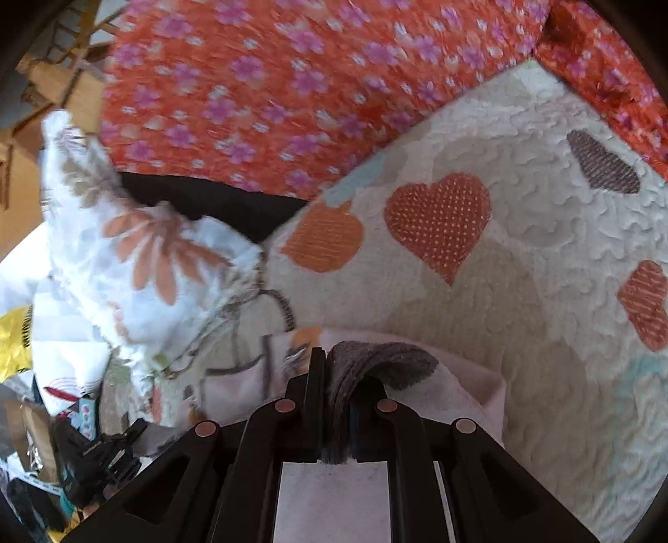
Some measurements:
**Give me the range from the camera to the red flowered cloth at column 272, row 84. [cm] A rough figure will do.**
About 19 centimetres from the camera.

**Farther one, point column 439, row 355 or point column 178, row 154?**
That would be point column 178, row 154.

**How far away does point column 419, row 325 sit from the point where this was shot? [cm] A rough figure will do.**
16 centimetres or so.

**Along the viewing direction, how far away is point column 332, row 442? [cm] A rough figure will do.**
Looks like 8 centimetres.

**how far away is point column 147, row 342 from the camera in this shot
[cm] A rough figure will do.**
Close to 31 centimetres.

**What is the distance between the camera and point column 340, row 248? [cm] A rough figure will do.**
The camera is 23 centimetres from point column 340, row 248.

